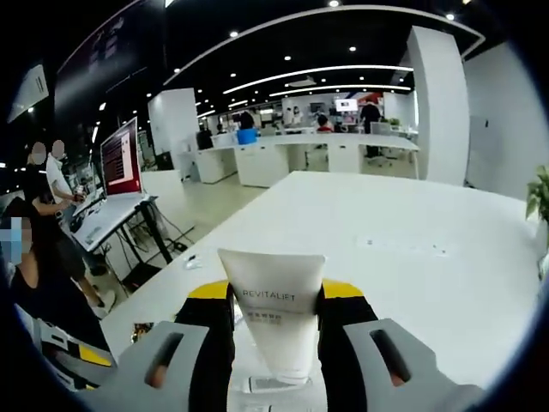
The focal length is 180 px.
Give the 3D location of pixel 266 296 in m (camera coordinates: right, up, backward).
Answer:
(-0.005, -0.052, -0.092)

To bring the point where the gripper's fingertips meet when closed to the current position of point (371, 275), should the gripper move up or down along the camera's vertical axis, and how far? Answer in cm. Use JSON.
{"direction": "down", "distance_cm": 10.3}

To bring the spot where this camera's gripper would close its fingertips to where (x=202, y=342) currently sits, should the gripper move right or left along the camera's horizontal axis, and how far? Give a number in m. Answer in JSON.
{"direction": "left", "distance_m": 0.039}

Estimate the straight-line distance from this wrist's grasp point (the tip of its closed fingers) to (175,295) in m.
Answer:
0.365

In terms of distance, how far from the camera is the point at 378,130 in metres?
3.121

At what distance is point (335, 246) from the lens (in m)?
0.450

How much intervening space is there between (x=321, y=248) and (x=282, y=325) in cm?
37.4

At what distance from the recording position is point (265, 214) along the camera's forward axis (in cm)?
65.8

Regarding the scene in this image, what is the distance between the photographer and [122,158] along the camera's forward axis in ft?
1.382

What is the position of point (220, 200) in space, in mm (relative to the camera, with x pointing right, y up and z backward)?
(-928, 45, -2922)

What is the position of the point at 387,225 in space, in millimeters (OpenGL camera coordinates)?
(345, -69, -486)

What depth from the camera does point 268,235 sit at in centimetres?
53.6

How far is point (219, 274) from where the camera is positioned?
0.406 m

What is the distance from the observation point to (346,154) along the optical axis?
6.887 feet

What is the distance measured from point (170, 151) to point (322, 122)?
12.571ft

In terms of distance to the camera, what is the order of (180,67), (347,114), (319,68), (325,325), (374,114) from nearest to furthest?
1. (325,325)
2. (180,67)
3. (374,114)
4. (319,68)
5. (347,114)

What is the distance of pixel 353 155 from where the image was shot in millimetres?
2072

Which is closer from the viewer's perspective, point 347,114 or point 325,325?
point 325,325

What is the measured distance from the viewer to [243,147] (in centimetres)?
291.3

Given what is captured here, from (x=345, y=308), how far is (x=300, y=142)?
2.686 m

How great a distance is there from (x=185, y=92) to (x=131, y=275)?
4.510 meters

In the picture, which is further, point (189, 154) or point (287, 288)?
point (189, 154)

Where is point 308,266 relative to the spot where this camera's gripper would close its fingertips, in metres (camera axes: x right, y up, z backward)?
(0.005, 0.024, 0.042)

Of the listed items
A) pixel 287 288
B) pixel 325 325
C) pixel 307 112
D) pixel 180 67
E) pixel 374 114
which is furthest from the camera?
pixel 307 112

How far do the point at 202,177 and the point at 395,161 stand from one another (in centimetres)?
450.3

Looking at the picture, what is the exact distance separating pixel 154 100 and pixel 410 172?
6.243 metres
